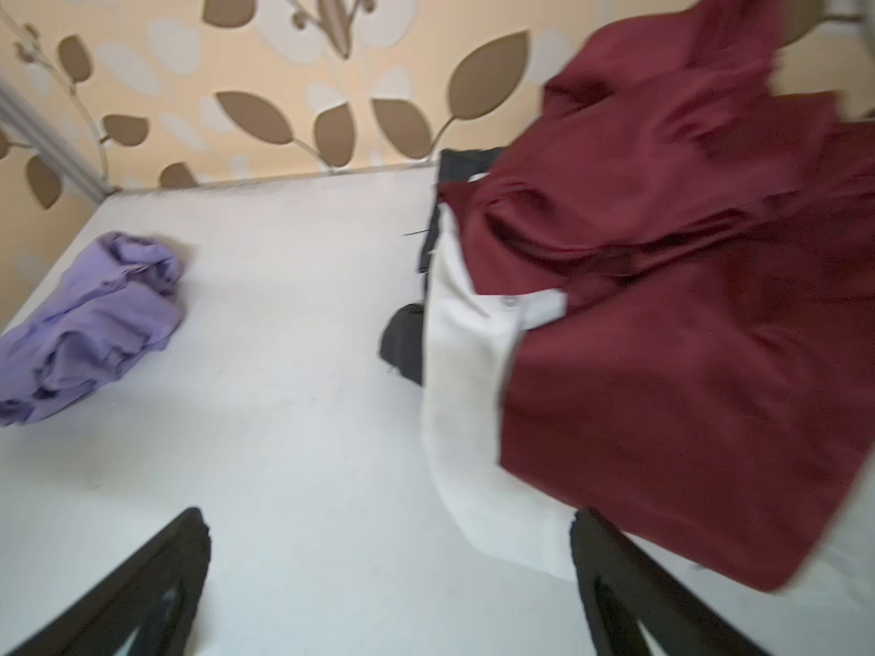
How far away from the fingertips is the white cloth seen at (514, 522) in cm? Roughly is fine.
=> Estimated at 17cm.
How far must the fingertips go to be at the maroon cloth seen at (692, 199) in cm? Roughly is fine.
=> 20cm.
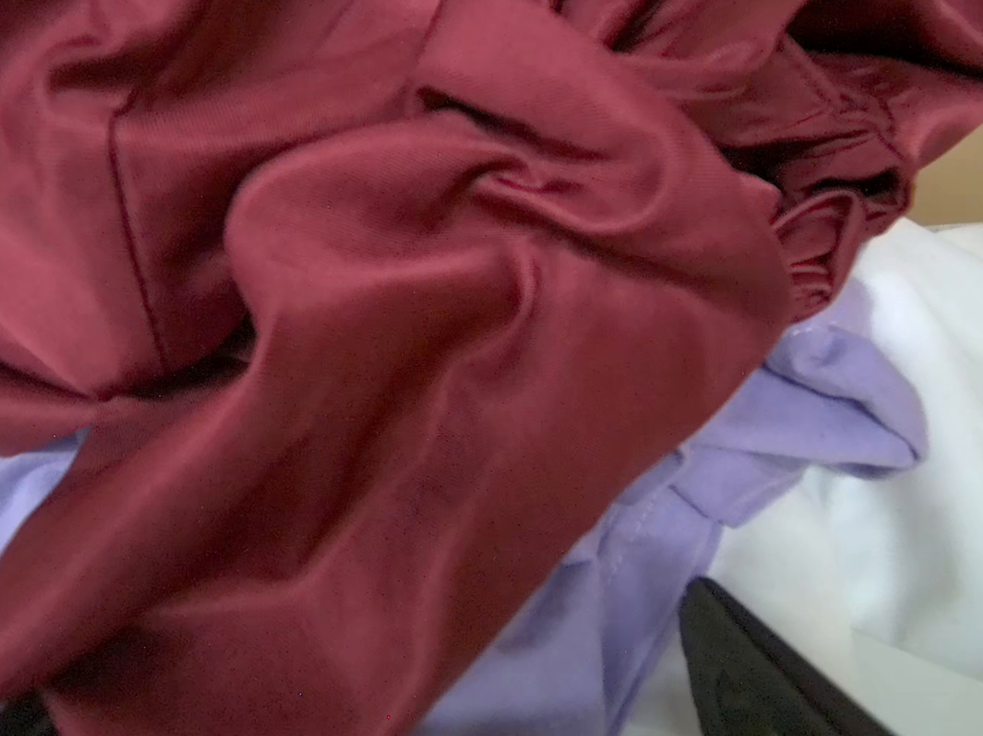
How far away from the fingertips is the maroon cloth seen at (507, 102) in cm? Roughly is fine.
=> Estimated at 8cm.
